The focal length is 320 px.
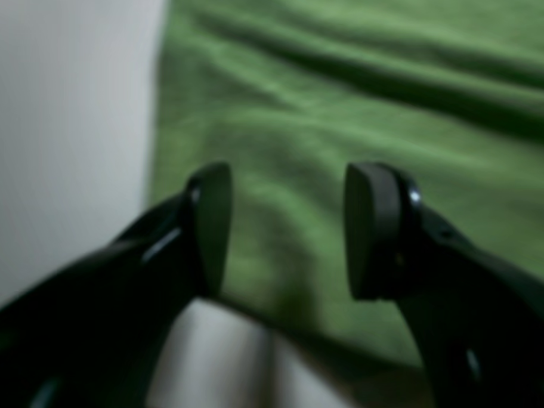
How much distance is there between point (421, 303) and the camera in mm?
83

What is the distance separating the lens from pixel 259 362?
16.6 cm

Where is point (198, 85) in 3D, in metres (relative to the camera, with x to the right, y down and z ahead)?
(-0.045, -0.073, 0.202)

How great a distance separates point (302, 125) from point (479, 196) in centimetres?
11.8

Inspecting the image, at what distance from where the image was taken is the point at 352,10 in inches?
8.61

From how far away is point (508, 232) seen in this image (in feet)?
0.62

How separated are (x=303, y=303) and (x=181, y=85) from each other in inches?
5.82

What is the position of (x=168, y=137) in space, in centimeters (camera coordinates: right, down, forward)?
(-6.0, -3.9, 19.3)

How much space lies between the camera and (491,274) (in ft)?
0.20

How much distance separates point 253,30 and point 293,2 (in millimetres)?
38

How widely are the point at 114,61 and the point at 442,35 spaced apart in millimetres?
215

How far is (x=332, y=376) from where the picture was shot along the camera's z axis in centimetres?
16.5

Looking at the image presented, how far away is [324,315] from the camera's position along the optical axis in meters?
0.17

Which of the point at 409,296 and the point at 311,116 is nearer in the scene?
the point at 409,296

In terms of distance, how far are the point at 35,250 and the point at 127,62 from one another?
120 mm

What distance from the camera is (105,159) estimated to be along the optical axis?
18.8 cm

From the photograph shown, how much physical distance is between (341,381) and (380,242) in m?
0.11

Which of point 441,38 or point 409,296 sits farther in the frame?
point 441,38

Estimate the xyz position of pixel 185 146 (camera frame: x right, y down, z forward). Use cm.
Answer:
(-5.0, -3.4, 19.2)

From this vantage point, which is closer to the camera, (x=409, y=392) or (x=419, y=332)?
(x=419, y=332)

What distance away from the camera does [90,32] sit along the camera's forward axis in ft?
0.68
